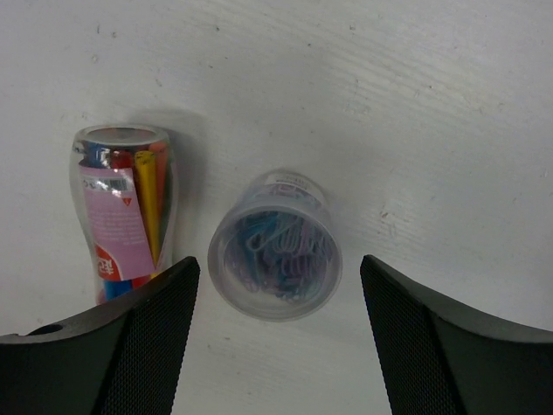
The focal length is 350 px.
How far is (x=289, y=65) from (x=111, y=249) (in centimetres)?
12.5

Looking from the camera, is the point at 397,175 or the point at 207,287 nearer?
the point at 397,175

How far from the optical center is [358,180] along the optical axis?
18.6 centimetres

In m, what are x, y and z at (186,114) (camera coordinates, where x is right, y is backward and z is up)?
(-0.047, -0.181, 0.049)

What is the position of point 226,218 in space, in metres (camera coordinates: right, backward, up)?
(-0.022, -0.150, -0.005)

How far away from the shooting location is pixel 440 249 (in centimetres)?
19.6

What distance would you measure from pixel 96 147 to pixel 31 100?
2.87 inches

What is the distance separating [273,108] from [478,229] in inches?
5.19

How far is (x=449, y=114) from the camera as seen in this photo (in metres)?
0.170

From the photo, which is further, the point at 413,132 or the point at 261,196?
the point at 413,132

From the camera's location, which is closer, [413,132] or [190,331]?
[413,132]

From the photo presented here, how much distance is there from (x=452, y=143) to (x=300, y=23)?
0.097 m

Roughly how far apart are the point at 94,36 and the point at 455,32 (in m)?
0.174

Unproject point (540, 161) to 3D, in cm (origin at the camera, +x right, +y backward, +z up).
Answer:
(13.7, -17.4, 2.4)

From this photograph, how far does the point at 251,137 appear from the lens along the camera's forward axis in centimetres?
18.3

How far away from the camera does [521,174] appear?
0.581 ft

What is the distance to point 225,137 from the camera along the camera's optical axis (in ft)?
0.604

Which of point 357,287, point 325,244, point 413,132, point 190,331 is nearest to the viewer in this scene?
point 325,244

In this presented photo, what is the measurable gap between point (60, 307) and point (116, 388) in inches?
7.78

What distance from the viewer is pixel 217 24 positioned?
0.165 m

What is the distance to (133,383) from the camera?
85 millimetres

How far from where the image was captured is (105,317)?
83 millimetres

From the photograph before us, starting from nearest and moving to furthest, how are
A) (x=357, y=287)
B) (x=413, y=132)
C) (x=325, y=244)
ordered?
(x=325, y=244) → (x=413, y=132) → (x=357, y=287)
